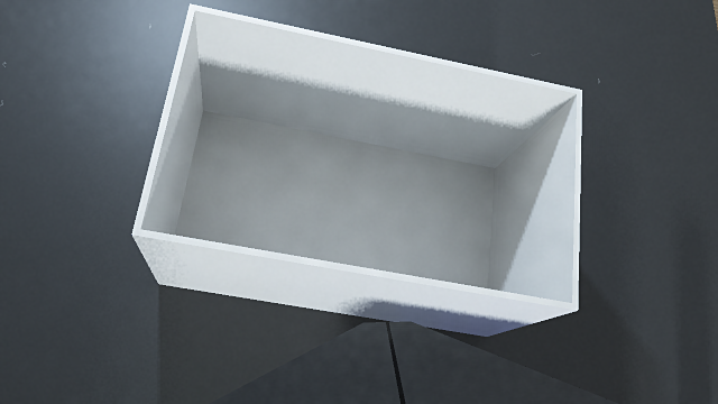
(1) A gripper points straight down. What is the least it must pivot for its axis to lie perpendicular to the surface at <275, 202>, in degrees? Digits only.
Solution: 0
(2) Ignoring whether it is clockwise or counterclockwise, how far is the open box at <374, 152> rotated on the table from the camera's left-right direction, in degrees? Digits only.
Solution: 7
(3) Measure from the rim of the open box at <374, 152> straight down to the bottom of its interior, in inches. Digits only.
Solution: 4.9
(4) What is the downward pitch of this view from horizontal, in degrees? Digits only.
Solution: 69
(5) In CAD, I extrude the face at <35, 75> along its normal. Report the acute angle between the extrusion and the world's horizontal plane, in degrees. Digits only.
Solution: 90
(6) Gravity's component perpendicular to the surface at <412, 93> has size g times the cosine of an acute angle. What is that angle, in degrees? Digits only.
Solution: 90
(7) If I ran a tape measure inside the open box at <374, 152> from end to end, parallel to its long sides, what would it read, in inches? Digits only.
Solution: 8.6
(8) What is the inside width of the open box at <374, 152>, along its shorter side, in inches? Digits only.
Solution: 4.8
